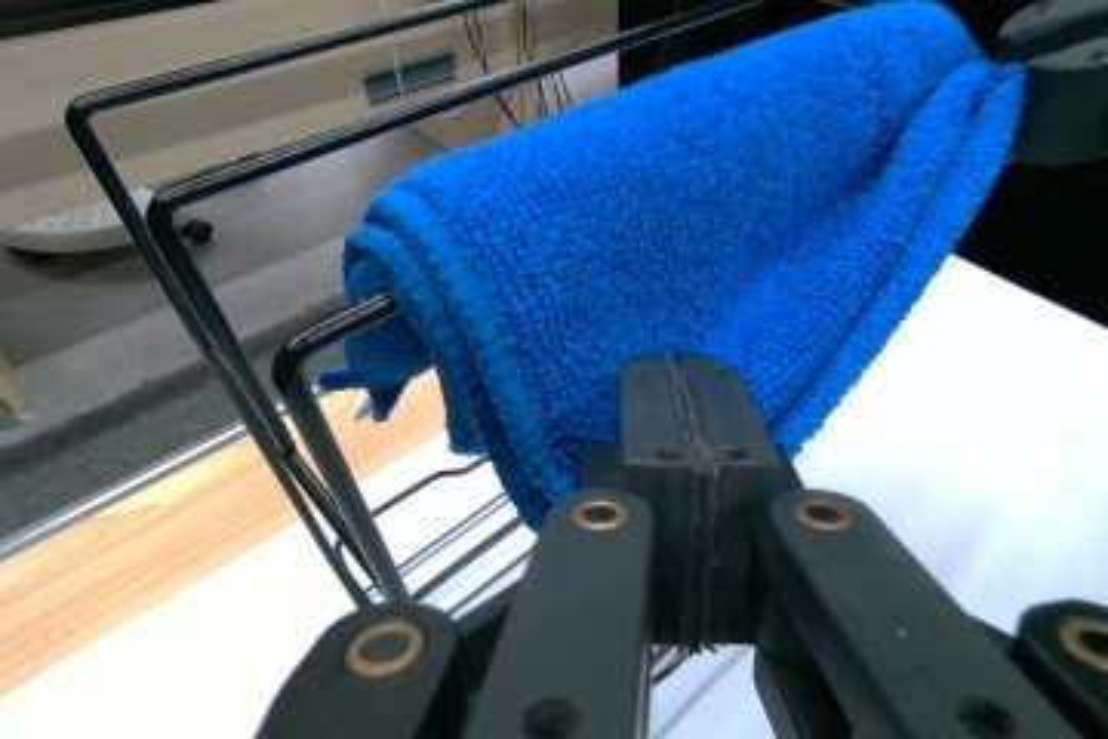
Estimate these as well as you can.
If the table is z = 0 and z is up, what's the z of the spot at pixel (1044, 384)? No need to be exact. about 0.00 meters
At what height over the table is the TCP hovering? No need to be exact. about 0.24 meters
